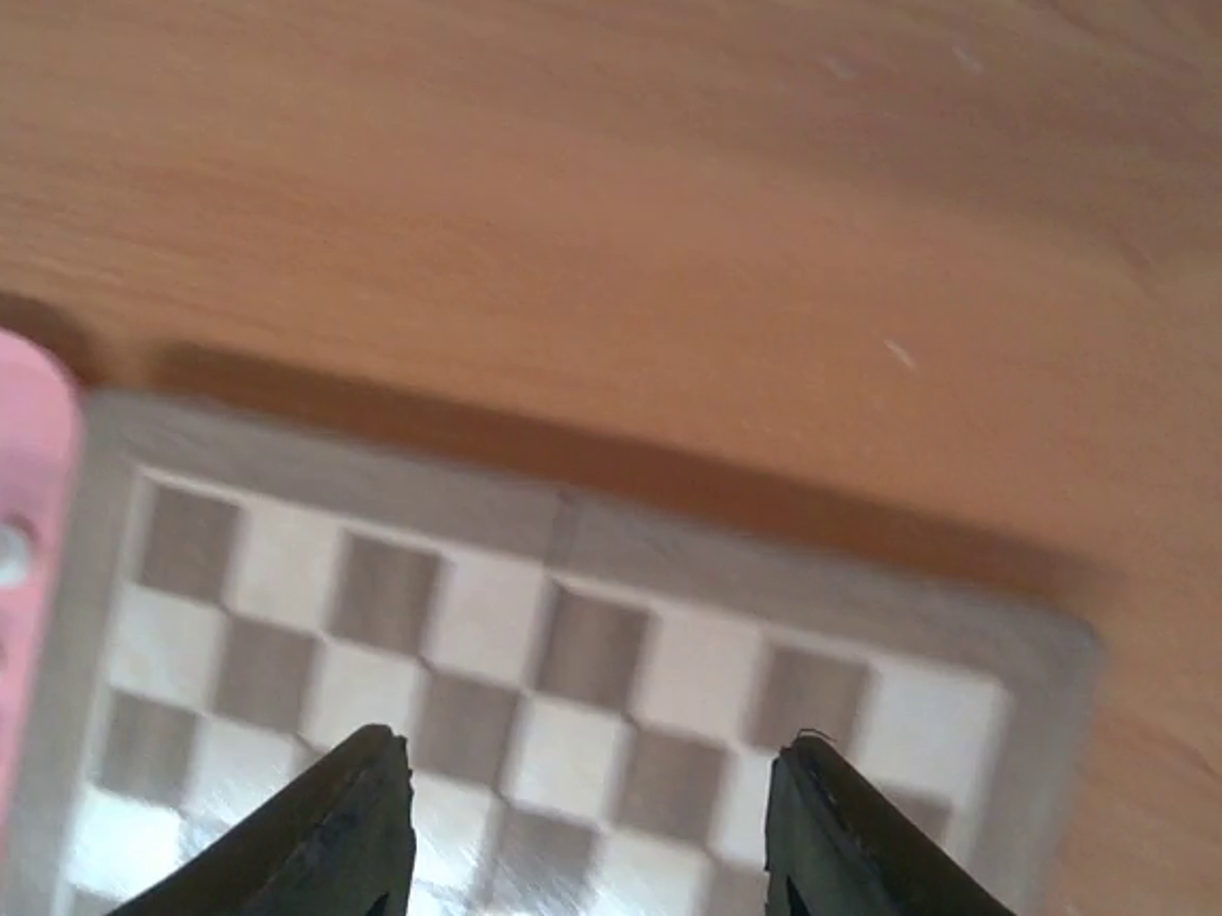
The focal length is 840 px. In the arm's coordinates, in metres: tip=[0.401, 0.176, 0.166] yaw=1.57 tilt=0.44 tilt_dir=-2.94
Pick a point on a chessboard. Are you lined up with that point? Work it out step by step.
Chessboard: pixel (593, 670)
Going straight down, the gripper lands at: (643, 600)
Offset right in the image ≈ -0.013 m
Offset up in the image ≈ -0.019 m
Image right, in the arm's axes = (cos(yaw), sin(yaw)) = (cos(1.57), sin(1.57)) = (0.001, 1.000)
Image up, in the arm's axes = (-sin(yaw), cos(yaw)) = (-1.000, 0.001)
Move = offset right × image right + offset up × image up = -0.013 × (0.001, 1.000) + (-0.019) × (-1.000, 0.001) = (0.019, -0.013) m
New position = tip + move = (0.401, 0.176) + (0.019, -0.013) = (0.420, 0.163) m
Length of the move = √(0.019² + (-0.013)²) = 0.023 m
Lined up (within 0.02 m)? 0.023 ≥ 0.02, so no
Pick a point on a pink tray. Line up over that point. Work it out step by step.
Pink tray: pixel (7, 464)
Going straight down, the gripper lands at: (643, 600)
Offset right in the image ≈ -0.204 m
Offset up in the image ≈ 0.034 m
Image right, in the arm's axes = (cos(yaw), sin(yaw)) = (cos(1.57), sin(1.57)) = (0.001, 1.000)
Image up, in the arm's axes = (-sin(yaw), cos(yaw)) = (-1.000, 0.001)
Move = offset right × image right + offset up × image up = -0.204 × (0.001, 1.000) + 0.034 × (-1.000, 0.001) = (-0.034, -0.204) m
New position = tip + move = (0.401, 0.176) + (-0.034, -0.204) = (0.367, -0.028) m
Length of the move = √((-0.034)² + (-0.204)²) = 0.207 m
Lined up before moving (within 0.02 m)? 0.207 ≥ 0.02, so no
